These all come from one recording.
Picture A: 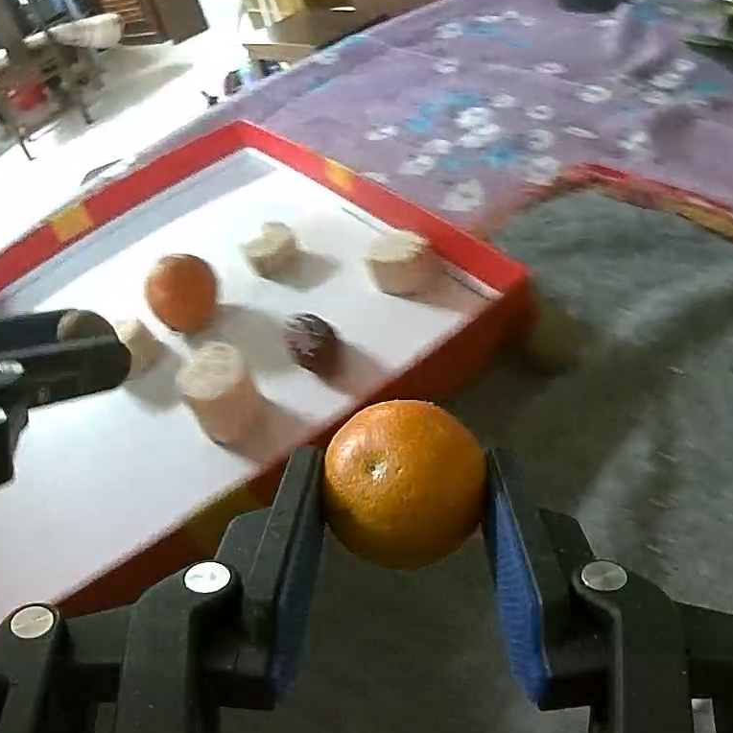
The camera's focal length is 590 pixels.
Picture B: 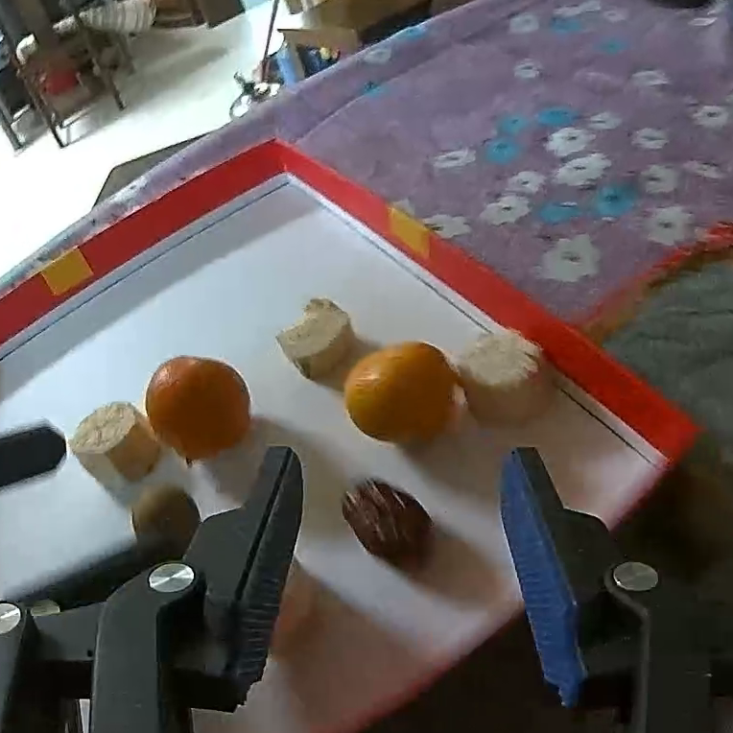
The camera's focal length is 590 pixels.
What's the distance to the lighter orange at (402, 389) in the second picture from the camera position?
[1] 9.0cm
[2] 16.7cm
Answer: 2
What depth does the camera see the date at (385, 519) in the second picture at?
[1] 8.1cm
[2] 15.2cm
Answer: 2
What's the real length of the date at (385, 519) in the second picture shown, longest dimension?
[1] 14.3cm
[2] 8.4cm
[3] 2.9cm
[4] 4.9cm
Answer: 3
